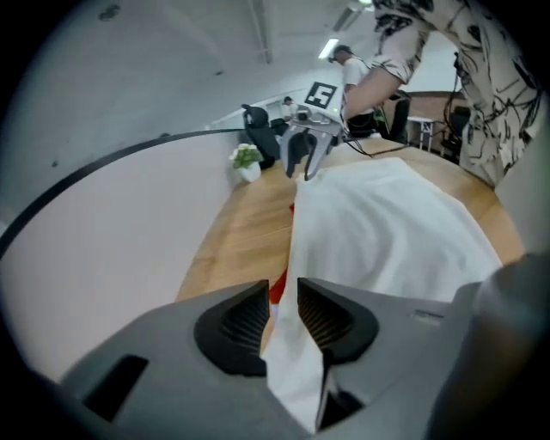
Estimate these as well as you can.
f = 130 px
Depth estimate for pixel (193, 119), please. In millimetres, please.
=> 3538 millimetres
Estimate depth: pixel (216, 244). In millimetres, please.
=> 259 millimetres
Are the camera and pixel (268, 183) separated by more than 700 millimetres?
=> No
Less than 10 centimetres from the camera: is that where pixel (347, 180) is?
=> No
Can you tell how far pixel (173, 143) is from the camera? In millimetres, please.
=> 230 millimetres
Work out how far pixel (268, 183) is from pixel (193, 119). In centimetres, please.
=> 558.7 centimetres
